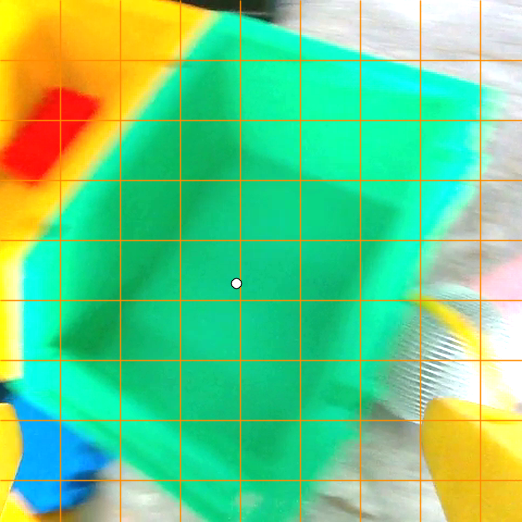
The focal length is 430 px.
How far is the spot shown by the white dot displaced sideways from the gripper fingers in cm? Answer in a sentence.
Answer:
The left/right gap between the gripper fingers and the spot shown by the white dot measures 0.9 cm right.
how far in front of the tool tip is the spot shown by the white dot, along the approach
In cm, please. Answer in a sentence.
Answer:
Depth-wise, along the approach, the spot shown by the white dot lies in front of the fingers by 11.9 cm.
